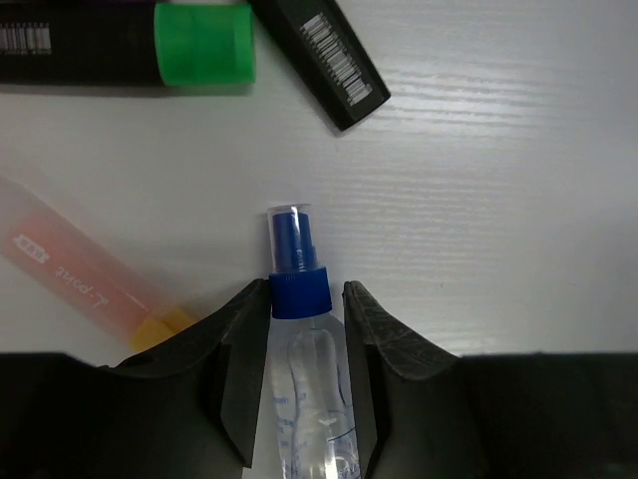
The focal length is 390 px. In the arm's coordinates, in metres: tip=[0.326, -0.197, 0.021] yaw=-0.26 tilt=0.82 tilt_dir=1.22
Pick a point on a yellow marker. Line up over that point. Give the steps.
Yellow marker: pixel (80, 269)
Spot straight below the gripper: (306, 287)
Offset right in the image ≈ -0.082 m
Offset up in the image ≈ 0.008 m
Image right, in the arm's axes = (cos(yaw), sin(yaw)) = (cos(-0.26), sin(-0.26)) = (0.966, -0.257)
Image up, in the arm's axes = (-sin(yaw), cos(yaw)) = (0.257, 0.966)
Move = offset right × image right + offset up × image up = -0.082 × (0.966, -0.257) + 0.008 × (0.257, 0.966) = (-0.077, 0.029) m
New position = tip + move = (0.326, -0.197) + (-0.077, 0.029) = (0.249, -0.168) m
Length of the move = √((-0.077)² + 0.029²) = 0.082 m
Lined up before the move (within 0.02 m)? 0.082 ≥ 0.02, so no
